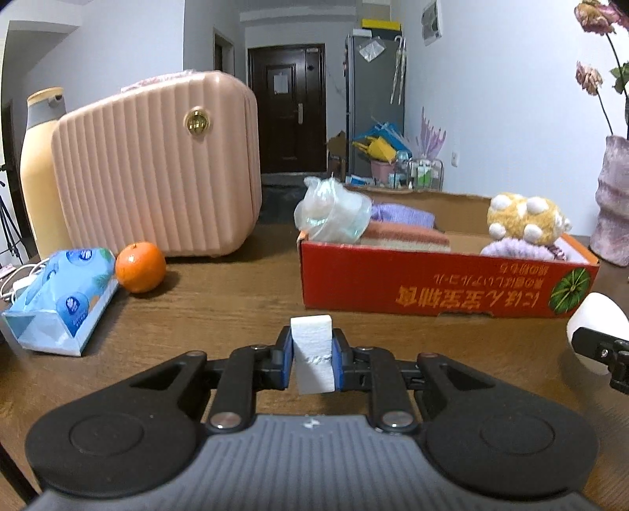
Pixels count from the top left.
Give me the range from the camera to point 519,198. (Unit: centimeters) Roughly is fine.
around 27 cm

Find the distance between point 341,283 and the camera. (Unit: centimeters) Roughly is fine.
around 26 cm

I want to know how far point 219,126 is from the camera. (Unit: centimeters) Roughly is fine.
around 28 cm

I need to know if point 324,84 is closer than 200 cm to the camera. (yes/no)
no

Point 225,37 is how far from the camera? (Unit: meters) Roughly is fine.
around 2.75 m

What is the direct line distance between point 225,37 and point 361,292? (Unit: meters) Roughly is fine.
around 3.93 m

